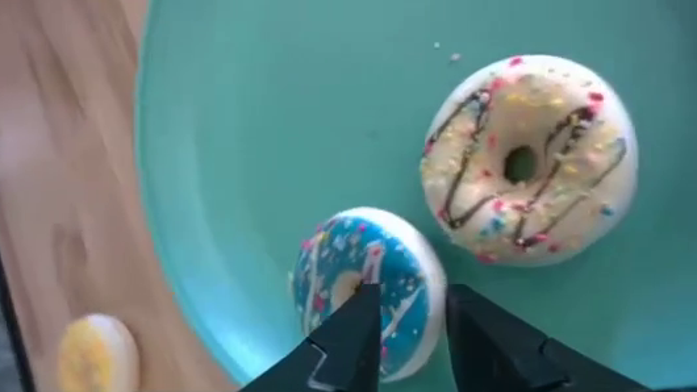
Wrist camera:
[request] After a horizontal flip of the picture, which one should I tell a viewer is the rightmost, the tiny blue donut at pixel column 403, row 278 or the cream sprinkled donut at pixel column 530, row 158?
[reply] the tiny blue donut
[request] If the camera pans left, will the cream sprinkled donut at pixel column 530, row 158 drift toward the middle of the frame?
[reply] no
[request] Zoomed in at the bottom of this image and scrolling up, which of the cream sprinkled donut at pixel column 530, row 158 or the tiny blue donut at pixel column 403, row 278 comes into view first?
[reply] the tiny blue donut
